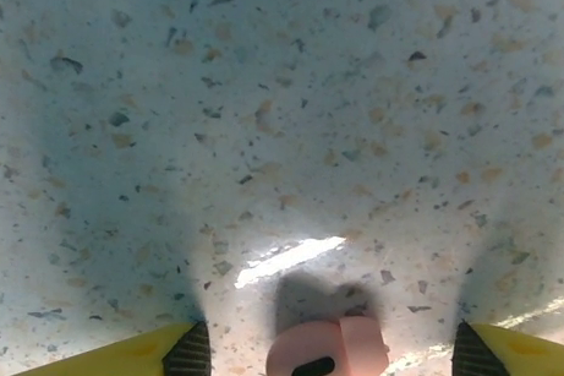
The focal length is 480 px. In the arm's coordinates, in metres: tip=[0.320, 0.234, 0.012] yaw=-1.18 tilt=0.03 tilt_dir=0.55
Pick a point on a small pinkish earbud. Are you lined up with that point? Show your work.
Small pinkish earbud: pixel (319, 360)
Spot straight below the gripper: (330, 348)
Error right in the image ≈ -0.002 m
Error up in the image ≈ 0.005 m (measured parallel to the ground, though from here the point appears below the landing spot)
Image right, in the arm's axes = (cos(yaw), sin(yaw)) = (cos(-1.18), sin(-1.18)) = (0.381, -0.925)
Image up, in the arm's axes = (-sin(yaw), cos(yaw)) = (0.925, 0.381)
Move = error right × image right + error up × image up = -0.002 × (0.381, -0.925) + 0.005 × (0.925, 0.381) = (0.004, 0.004) m
Target = tip + move = (0.320, 0.234) + (0.004, 0.004) = (0.324, 0.238) m
Length of the move = √(0.004² + 0.004²) = 0.006 m
Lined up (within 0.02 m)? 0.006 < 0.02, so yes
